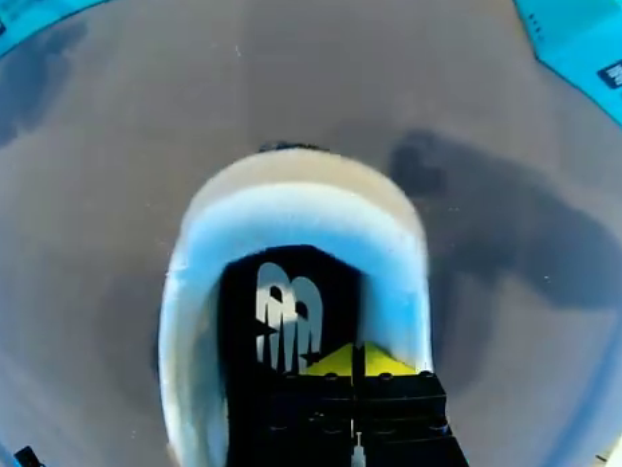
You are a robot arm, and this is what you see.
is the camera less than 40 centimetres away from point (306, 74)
Yes
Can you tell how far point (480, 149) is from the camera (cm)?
17.5
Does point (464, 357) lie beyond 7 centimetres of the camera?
Yes
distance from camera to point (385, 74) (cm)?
16.9
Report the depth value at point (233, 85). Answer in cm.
15.8
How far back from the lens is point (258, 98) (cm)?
15.9
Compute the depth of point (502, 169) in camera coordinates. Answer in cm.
17.7
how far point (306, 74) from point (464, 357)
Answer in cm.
22.3
